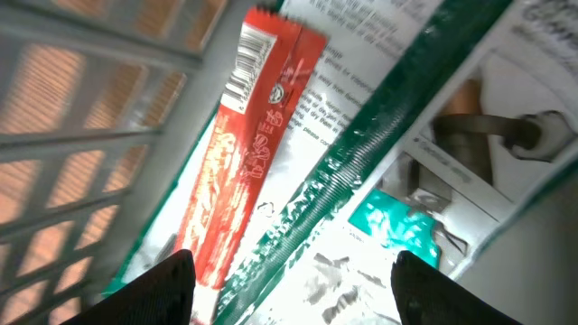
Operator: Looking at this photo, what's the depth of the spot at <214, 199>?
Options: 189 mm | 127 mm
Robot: 127 mm
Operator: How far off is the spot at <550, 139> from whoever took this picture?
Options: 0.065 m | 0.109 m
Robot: 0.109 m
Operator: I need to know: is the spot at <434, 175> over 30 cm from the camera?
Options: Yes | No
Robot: No
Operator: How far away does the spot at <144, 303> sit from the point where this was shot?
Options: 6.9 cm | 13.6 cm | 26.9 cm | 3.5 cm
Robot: 6.9 cm
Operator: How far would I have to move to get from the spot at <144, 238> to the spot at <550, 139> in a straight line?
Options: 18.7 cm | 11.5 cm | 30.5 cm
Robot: 18.7 cm
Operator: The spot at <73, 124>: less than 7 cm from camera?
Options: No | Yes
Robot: No
